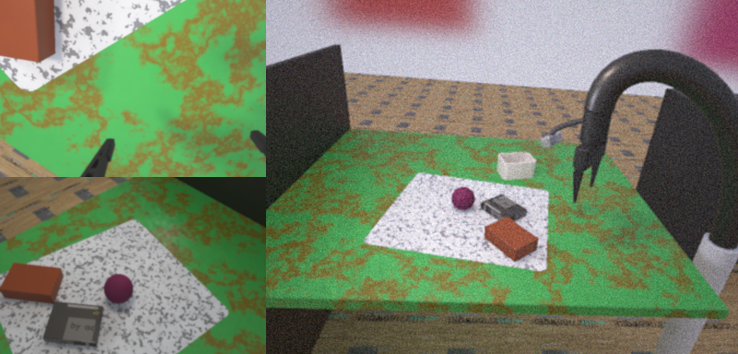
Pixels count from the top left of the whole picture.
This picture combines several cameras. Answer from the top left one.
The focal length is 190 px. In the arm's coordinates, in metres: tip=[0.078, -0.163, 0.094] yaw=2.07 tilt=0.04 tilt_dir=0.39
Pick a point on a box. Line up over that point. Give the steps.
Box: at (17, 3)
Spot straight below the gripper: (170, 77)
Offset right in the image ≈ -0.142 m
Offset up in the image ≈ 0.097 m
Image right, in the arm's axes = (cos(yaw), sin(yaw)) = (cos(2.07), sin(2.07)) = (-0.479, 0.878)
Image up, in the arm's axes = (-sin(yaw), cos(yaw)) = (-0.878, -0.479)
Move = offset right * image right + offset up * image up = -0.142 * (-0.479, 0.878) + 0.097 * (-0.878, -0.479) = (-0.017, -0.171) m
New position = tip + move = (0.078, -0.163) + (-0.017, -0.171) = (0.061, -0.334) m
Distance to move = sqrt((-0.017)^2 + (-0.171)^2) = 0.172 m
Lined up to begin with (within 0.02 m)? 0.172 >= 0.02, so no
